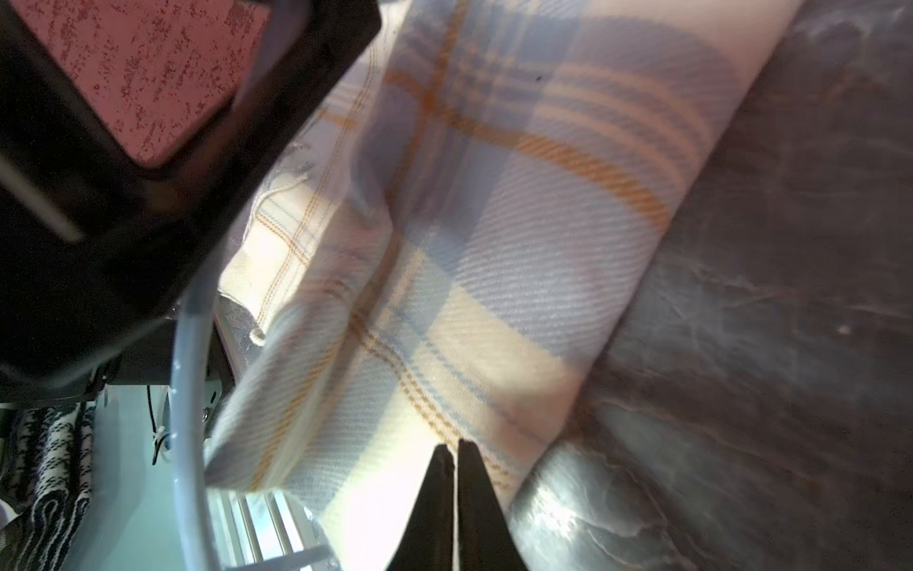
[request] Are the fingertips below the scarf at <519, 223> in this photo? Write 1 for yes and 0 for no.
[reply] 1
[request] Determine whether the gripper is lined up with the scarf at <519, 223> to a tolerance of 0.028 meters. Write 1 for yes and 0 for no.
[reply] 0
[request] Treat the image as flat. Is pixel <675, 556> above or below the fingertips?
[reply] below
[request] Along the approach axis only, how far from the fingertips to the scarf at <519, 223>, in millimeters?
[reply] ~49 millimeters
